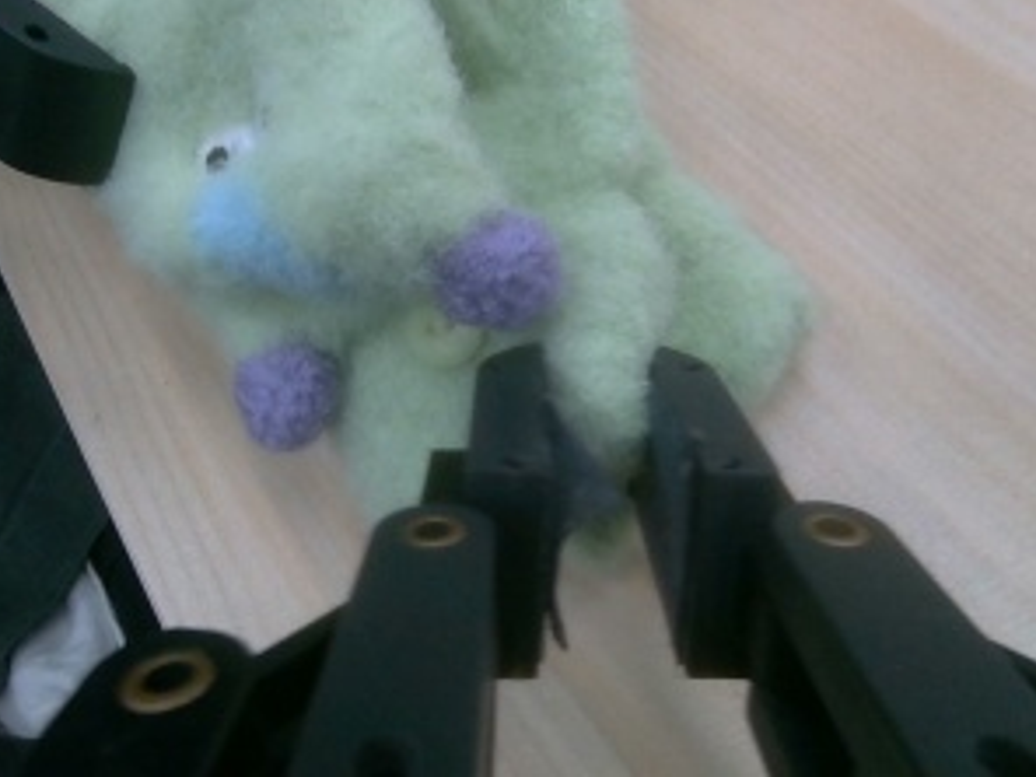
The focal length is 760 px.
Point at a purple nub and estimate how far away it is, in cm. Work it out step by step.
Position in the image: (498, 264)
Edges: (435, 269), (558, 269)
Size in the image = 558 − 435 = 123 px
True size ≈ 1.4 cm
Depth = focal length × true size ÷ size in the image = 760 × 1.4 ÷ 123 = 8.7 cm
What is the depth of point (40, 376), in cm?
28.9
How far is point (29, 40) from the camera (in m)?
0.10
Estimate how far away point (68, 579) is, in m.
0.24
